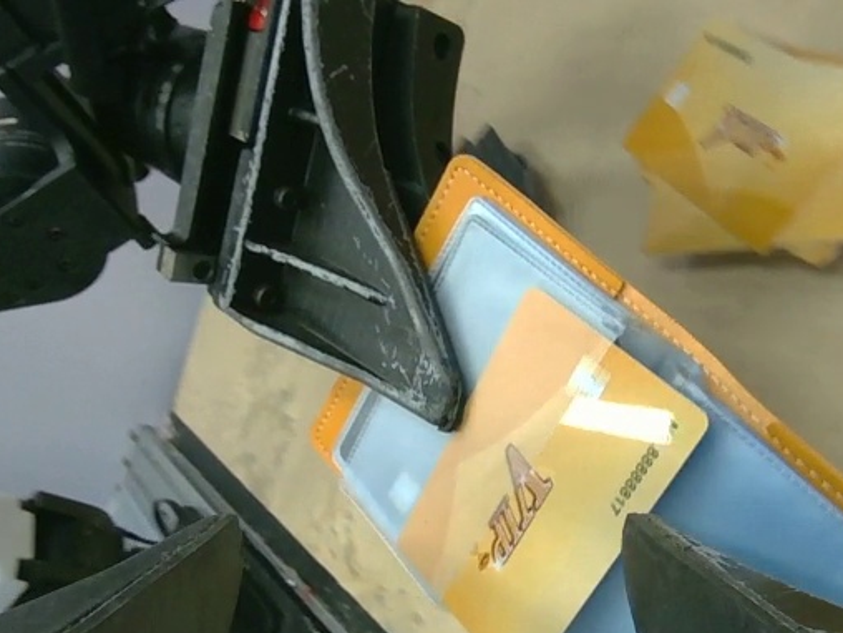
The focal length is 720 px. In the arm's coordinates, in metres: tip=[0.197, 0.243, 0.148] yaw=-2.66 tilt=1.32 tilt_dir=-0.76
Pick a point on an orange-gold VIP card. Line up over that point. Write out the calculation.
Orange-gold VIP card: pixel (566, 452)
Where the gripper would land: (537, 551)
Gap right in the image ≈ 0.014 m
Gap up in the image ≈ 0.020 m
Image right, in the arm's axes = (cos(yaw), sin(yaw)) = (cos(-2.66), sin(-2.66)) = (-0.886, -0.463)
Image up, in the arm's axes = (-sin(yaw), cos(yaw)) = (0.463, -0.886)
Move = gap right × image right + gap up × image up = 0.014 × (-0.886, -0.463) + 0.020 × (0.463, -0.886) = (-0.003, -0.024) m
Target = tip + move = (0.197, 0.243) + (-0.003, -0.024) = (0.194, 0.219) m
Length of the move = √((-0.003)² + (-0.024)²) = 0.024 m
Already lined up (within 0.02 m)? 0.024 ≥ 0.02, so no
